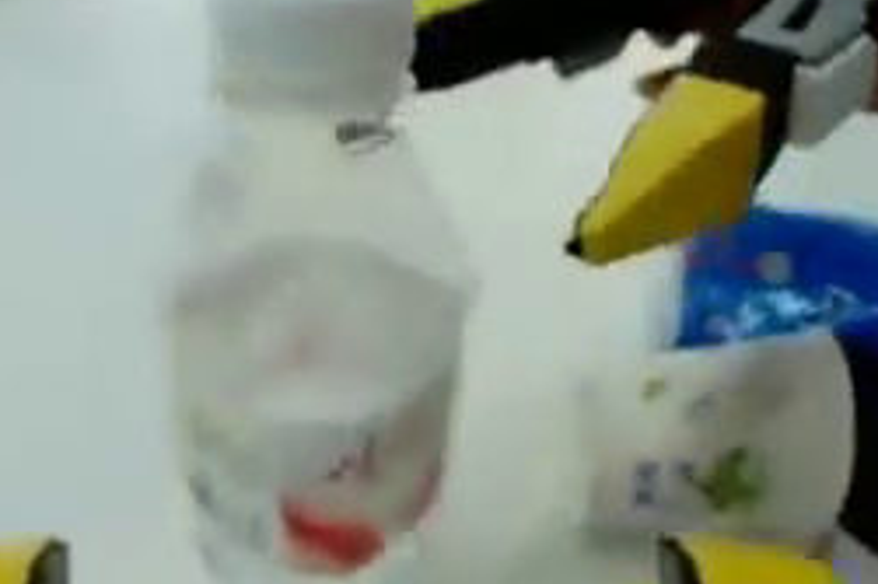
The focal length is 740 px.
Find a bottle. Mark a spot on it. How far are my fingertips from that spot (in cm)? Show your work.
Where the fingertips would meet: pixel (343, 520), depth ≈ 12.4 cm
Bottle: pixel (323, 285), depth ≈ 11.6 cm
Forward = object depth - fingertip depth = 11.6 - 12.4 = -0.8 cm
Right of the fingertips ≈ -0.3 cm
Down from the fingertips ≈ -4.3 cm
Straight-line distance = √(forward² + right² + down²) = √((-0.8)² + (-0.3)² + (-4.3)²) = 4.4 cm
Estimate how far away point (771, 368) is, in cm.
19.8
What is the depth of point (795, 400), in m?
0.19
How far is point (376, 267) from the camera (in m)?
0.12
